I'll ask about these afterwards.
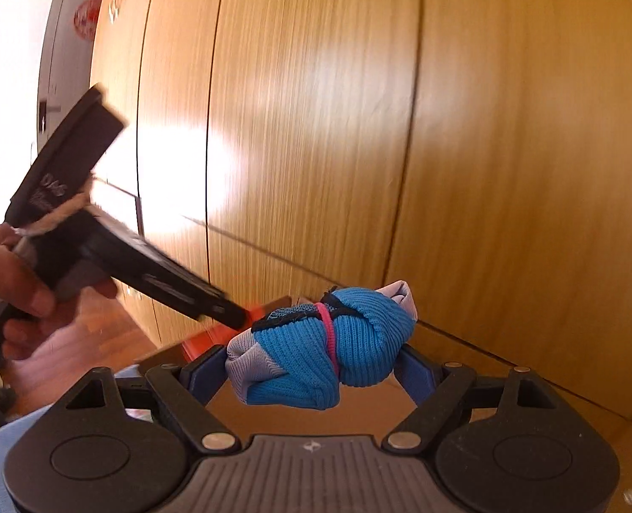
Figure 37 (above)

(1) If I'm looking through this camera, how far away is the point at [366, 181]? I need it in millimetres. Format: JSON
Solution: {"answer_mm": 293}
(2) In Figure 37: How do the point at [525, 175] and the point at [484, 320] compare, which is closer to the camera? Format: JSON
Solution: {"answer": "point at [525, 175]"}
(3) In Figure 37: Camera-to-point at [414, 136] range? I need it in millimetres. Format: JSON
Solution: {"answer_mm": 253}
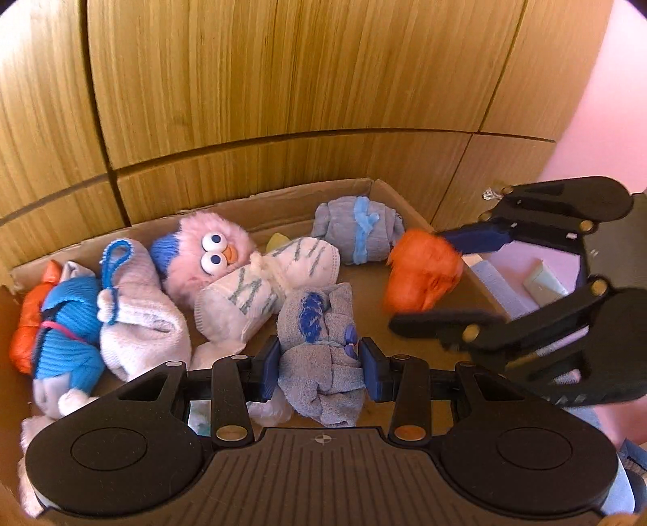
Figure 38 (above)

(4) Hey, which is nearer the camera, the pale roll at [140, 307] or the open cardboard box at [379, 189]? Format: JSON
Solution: {"answer": "pale roll"}
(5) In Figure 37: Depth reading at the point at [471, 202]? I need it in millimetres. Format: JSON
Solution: {"answer_mm": 241}
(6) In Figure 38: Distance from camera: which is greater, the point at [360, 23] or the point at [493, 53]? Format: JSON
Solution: {"answer": "point at [493, 53]"}
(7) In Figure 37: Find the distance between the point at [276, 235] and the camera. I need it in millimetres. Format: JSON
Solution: {"answer_mm": 384}
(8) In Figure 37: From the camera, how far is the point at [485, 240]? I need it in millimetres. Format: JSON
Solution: {"answer_mm": 243}
